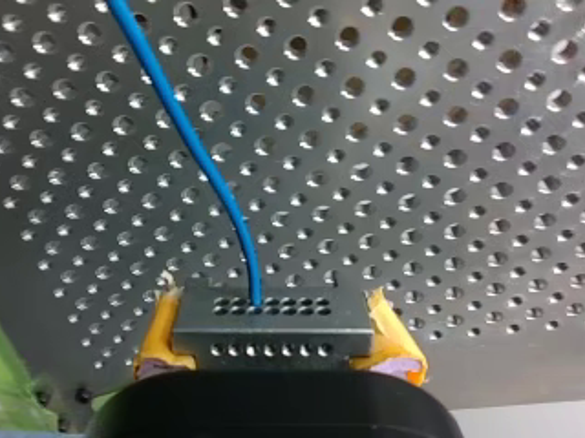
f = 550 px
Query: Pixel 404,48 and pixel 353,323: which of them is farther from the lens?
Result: pixel 404,48
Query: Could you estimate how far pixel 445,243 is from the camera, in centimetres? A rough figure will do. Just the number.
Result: 27
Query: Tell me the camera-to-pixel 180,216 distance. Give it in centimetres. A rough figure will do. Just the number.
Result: 27
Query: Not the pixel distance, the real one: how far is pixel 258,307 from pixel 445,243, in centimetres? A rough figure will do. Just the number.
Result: 18
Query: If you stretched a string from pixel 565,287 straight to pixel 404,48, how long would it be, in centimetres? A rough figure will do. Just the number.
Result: 15
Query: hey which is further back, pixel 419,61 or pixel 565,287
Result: pixel 565,287
